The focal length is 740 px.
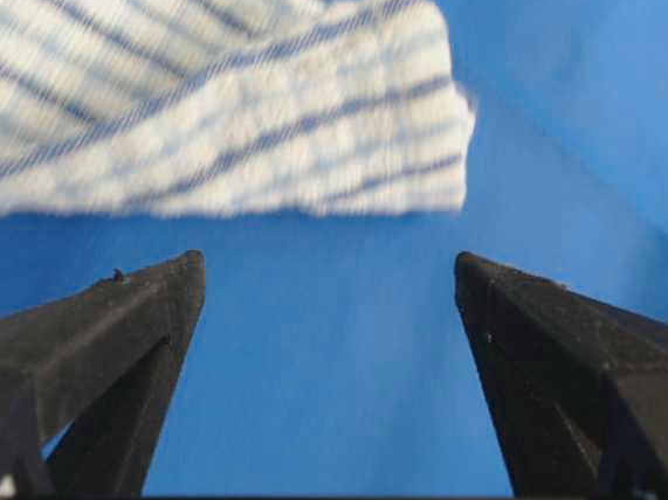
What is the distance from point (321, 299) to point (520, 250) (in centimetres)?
8.9

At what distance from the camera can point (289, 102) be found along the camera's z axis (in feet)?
0.644

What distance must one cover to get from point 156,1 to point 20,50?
0.042 m

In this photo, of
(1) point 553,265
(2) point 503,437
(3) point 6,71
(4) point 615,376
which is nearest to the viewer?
(4) point 615,376

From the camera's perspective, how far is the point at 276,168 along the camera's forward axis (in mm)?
204

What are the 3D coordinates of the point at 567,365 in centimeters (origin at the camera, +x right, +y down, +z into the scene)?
(3.2, 1.6, 10.4)

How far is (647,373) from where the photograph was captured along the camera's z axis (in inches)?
3.69

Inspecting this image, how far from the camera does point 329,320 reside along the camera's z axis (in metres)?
0.230

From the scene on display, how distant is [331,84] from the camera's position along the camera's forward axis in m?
0.199

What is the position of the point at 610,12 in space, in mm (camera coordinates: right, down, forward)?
(121, -104, 325)

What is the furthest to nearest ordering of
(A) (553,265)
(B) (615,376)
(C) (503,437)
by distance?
1. (A) (553,265)
2. (C) (503,437)
3. (B) (615,376)

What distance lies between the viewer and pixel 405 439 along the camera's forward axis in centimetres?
23.9

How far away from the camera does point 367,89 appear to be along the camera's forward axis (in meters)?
0.204

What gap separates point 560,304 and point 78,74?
0.452 ft

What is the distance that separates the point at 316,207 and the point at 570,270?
11.8 cm

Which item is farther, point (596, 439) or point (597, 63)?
point (597, 63)

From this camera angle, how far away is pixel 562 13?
0.308m

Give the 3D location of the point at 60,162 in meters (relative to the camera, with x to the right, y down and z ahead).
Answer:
(-0.061, -0.019, 0.165)

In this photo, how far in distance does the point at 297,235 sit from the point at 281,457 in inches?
2.59

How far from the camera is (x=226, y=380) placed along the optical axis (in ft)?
0.688

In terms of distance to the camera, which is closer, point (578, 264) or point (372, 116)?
point (372, 116)

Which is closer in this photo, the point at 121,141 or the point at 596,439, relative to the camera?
the point at 596,439

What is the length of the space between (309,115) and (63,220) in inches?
2.77
